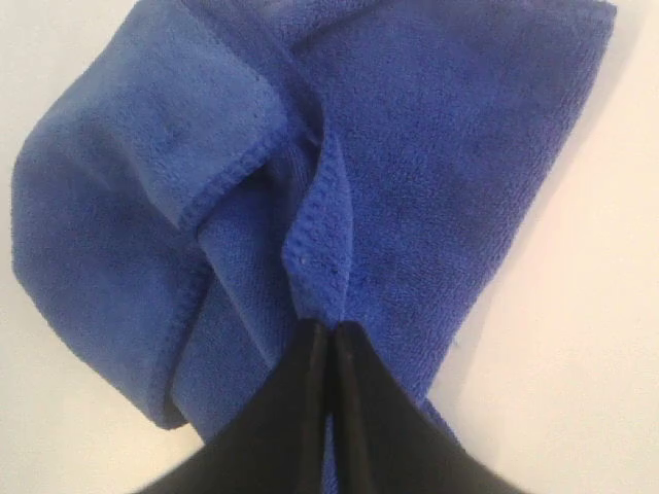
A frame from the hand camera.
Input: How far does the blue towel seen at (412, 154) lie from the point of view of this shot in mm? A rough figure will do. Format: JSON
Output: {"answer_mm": 190}
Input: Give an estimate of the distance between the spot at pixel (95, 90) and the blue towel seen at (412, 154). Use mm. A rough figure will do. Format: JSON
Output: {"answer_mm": 114}
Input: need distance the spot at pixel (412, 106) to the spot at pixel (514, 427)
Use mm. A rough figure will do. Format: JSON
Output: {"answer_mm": 121}
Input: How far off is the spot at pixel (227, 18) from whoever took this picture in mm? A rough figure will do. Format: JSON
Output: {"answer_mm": 174}
